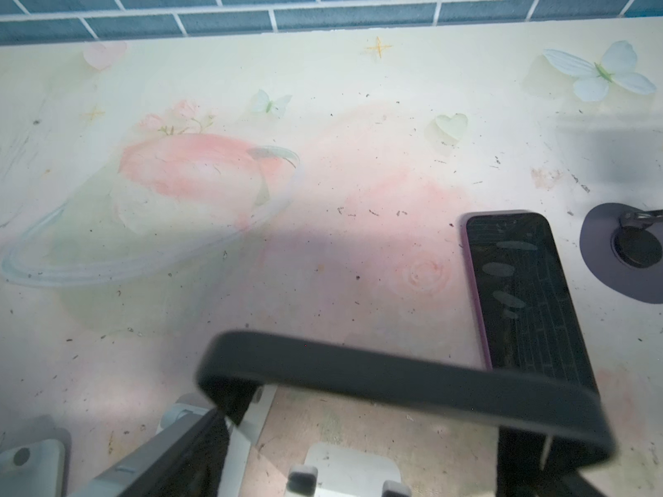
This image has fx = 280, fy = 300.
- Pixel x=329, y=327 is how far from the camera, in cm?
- 22.0 centimeters.
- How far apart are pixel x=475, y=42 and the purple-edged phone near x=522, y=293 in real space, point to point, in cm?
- 29.7 centimeters.
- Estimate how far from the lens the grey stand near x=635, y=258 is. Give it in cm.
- 21.3 centimeters.
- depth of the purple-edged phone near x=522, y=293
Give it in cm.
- 20.7 centimeters.
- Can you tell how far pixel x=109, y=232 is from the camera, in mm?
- 272 millimeters.
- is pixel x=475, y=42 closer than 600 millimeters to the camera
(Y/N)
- Y.
